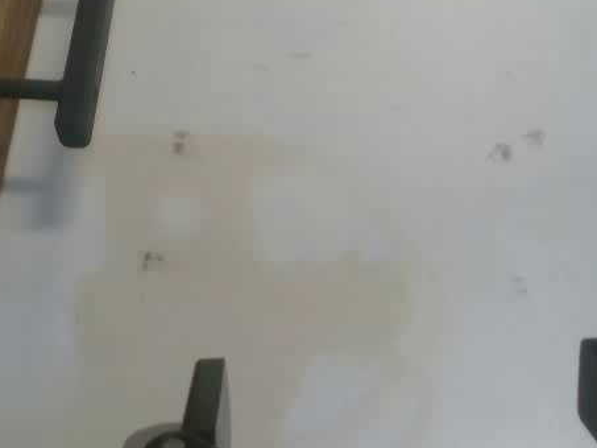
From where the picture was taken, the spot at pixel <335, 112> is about 455 mm away.
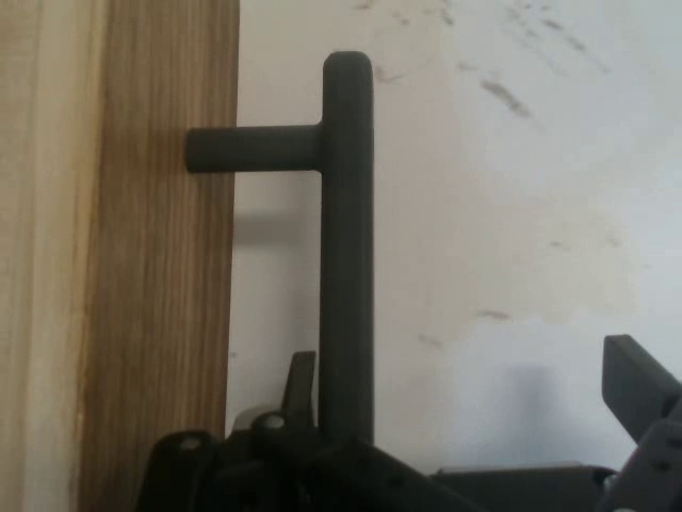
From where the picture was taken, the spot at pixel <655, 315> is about 232 mm away.
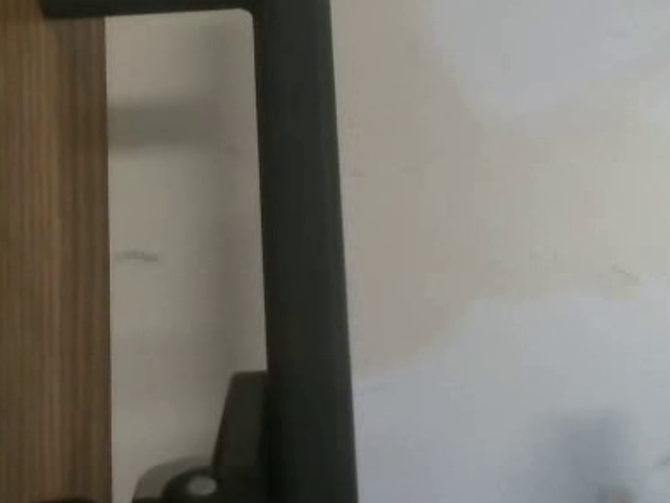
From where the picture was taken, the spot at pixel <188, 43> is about 267 mm away.
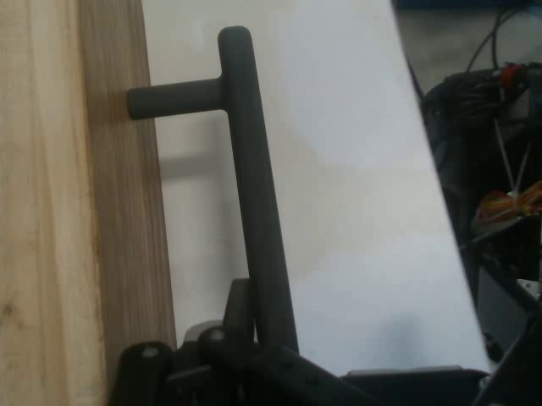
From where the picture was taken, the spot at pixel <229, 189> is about 278 mm away.
